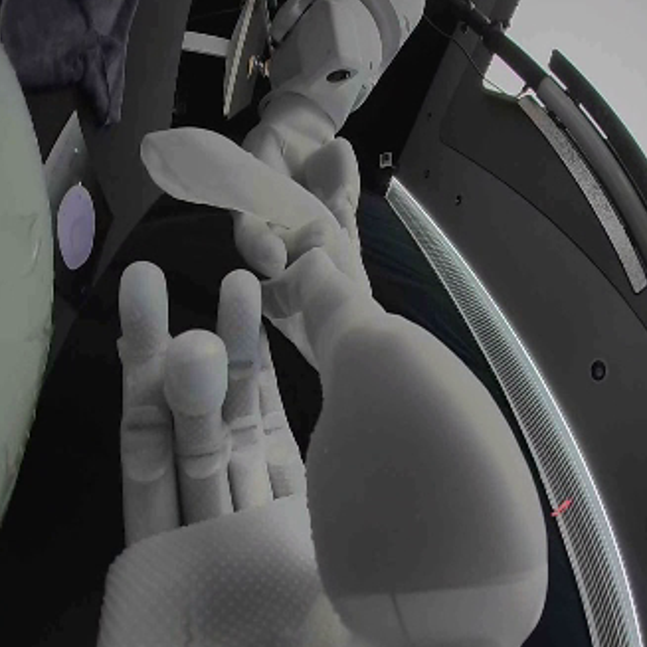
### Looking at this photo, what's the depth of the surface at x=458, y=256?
163.9 centimeters.

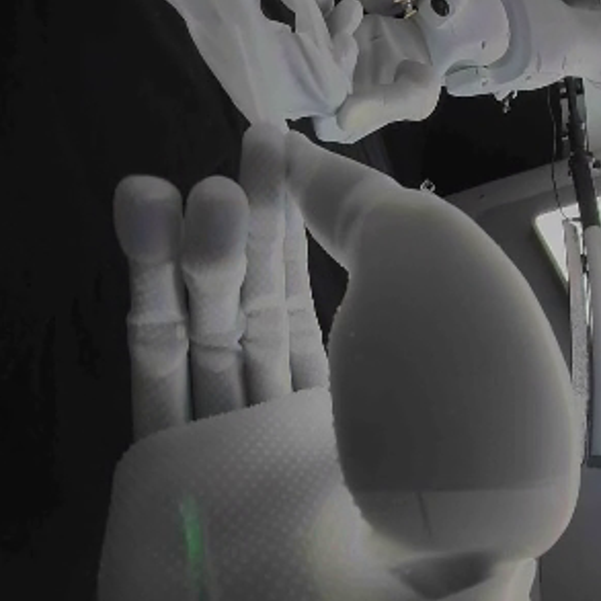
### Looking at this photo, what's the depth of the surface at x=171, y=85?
53.1 centimeters.

